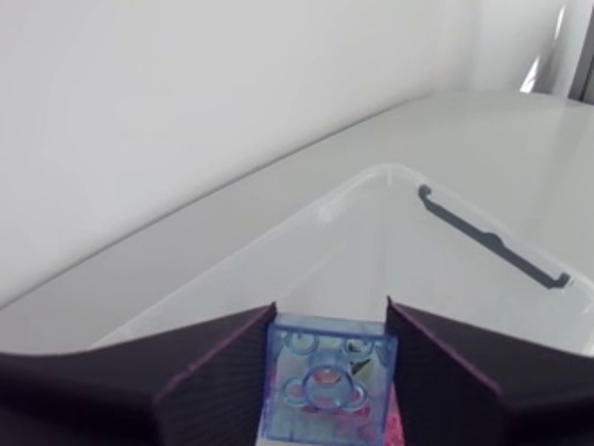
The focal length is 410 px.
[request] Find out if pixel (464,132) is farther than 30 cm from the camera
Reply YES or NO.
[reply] YES.
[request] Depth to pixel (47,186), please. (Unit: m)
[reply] 0.406 m.
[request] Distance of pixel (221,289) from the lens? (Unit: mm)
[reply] 231 mm.
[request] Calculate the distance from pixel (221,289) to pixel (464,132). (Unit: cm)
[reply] 53.6 cm.
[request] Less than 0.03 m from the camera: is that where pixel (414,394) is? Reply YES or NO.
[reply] NO.
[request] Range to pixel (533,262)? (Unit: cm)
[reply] 22.5 cm.
